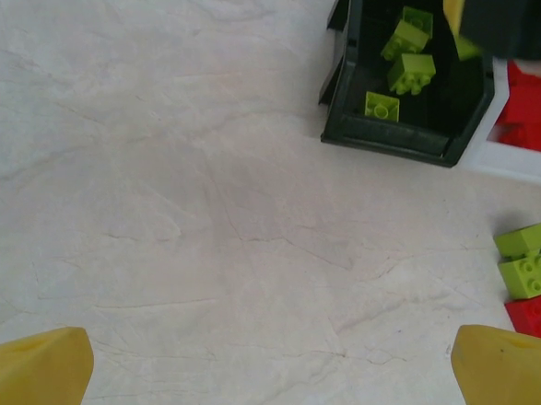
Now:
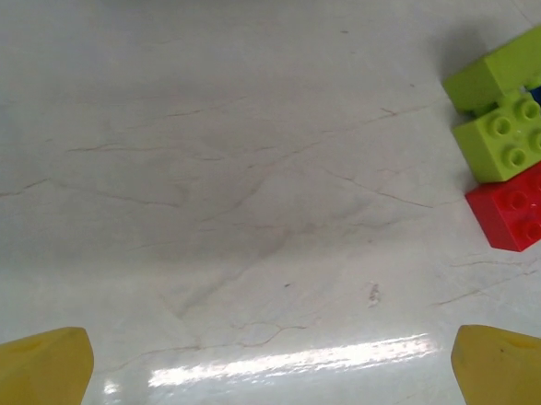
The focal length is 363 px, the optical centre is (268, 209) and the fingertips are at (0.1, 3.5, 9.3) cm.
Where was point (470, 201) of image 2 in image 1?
[507, 308]
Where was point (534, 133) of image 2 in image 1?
out of view
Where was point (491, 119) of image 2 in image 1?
[522, 262]
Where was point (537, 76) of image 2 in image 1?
out of view
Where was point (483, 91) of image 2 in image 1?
[518, 246]
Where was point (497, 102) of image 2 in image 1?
[525, 254]
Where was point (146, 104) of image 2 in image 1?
[340, 212]
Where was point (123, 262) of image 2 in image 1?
[313, 293]
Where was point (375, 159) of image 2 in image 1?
[454, 270]
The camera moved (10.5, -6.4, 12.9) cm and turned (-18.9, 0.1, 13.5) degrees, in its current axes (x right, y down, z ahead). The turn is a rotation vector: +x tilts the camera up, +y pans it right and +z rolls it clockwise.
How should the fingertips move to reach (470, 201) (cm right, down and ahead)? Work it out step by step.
Match in image 1: (507, 308)
Lens distortion: small
With the camera's turn undone = (507, 308) rotated by (18.9, -0.1, -13.5) degrees = (506, 129)
Parallax in y = 129 - 201 = -72 px
Pixels from centre = 129 - 209 = -80 px
Depth = (focal length * move down - pixels from centre * move ahead) / parallax = (363 * (-6.4) - (-80) * 12.9) / (-72) = (-2323.2 - (-1032)) / (-72) = -1291.2 / (-72) = 17.9 cm
Right of the camera = (x - centre x) * depth / focal length = (470 - 268) * 17.9 / 363 = 10.0 cm
Down from the camera = (y - centre y) * depth / focal length = (201 - 209) * 17.9 / 363 = -0.4 cm
Offset = (right, down, depth) - fingertips = (10.0, -0.4, 17.9) - (0.1, 3.5, 9.3) = (9.9, -3.9, 8.6) cm
Between the fingers? no
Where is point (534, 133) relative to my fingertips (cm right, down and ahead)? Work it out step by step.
Match in image 1: out of view, so can't triangulate
Estimated depth ≈ 16.7 cm
Right of the camera ≈ 12.4 cm
Down from the camera ≈ -3.6 cm
Offset = (right, down, depth) - fingertips = (12.4, -3.6, 16.7) - (0.1, 3.5, 9.3) = (12.3, -7.1, 7.4) cm
Between the fingers? no
